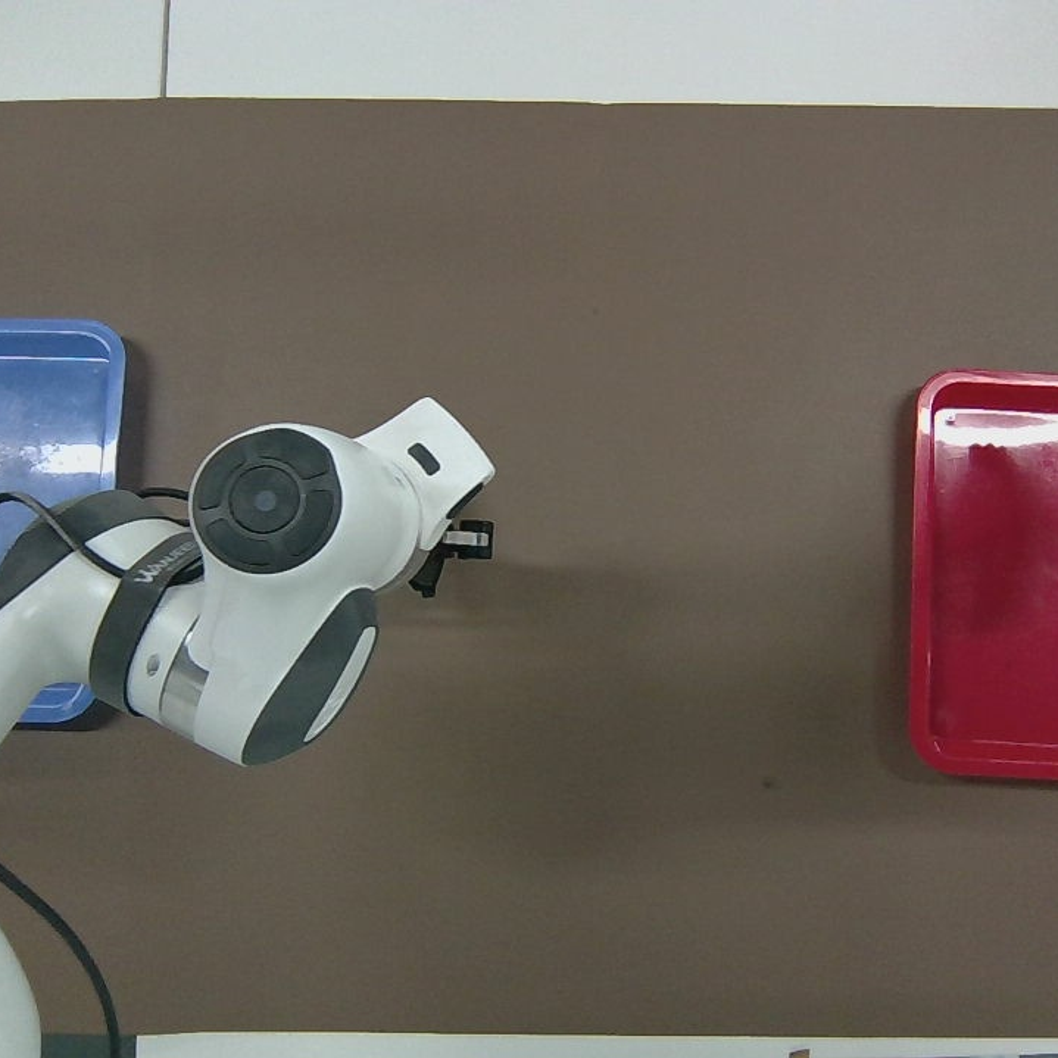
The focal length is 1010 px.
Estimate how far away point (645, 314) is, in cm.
88.0
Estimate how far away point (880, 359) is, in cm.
87.5
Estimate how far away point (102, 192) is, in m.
0.888
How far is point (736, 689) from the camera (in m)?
0.843
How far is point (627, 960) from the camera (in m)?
0.816
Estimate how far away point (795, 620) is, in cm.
84.9
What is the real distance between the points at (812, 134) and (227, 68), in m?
0.528
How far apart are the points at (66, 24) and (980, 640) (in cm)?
97.7
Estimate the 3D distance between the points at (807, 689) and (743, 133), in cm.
48.9
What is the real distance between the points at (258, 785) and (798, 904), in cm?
45.6
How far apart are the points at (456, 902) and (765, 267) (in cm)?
59.8
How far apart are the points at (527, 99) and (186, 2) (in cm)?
32.6
